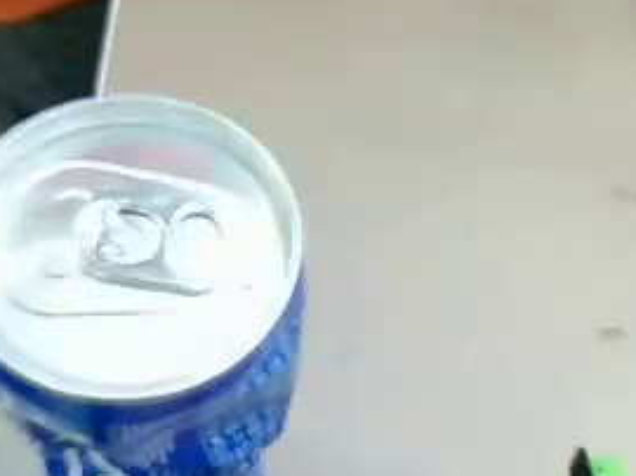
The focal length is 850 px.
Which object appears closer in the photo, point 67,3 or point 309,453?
point 309,453

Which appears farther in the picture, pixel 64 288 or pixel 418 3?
pixel 418 3

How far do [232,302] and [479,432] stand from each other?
0.482 feet

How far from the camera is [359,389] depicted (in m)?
0.246

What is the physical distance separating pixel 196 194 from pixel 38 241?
0.079ft

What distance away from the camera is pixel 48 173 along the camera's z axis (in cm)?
12.3

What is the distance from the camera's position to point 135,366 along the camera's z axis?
109 mm

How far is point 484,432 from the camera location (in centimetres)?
24.2

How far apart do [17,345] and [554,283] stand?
20.2 centimetres

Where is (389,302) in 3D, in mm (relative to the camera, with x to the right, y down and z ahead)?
(22, 20, 263)

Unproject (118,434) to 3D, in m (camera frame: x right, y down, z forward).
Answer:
(-0.028, 0.027, 0.114)

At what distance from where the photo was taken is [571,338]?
26.3 centimetres

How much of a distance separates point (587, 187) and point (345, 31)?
11.0cm

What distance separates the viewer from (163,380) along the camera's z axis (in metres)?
0.109

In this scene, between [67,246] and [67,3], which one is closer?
[67,246]

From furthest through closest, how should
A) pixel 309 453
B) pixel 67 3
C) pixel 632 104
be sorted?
pixel 67 3 → pixel 632 104 → pixel 309 453

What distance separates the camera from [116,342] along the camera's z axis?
11.1cm

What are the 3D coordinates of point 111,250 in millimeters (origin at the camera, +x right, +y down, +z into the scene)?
(-29, 2, 117)

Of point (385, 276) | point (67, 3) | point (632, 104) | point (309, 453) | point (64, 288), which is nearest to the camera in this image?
point (64, 288)

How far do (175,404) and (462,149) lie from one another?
0.208 metres

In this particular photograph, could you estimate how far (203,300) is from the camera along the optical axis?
116 mm

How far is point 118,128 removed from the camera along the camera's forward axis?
0.422 feet
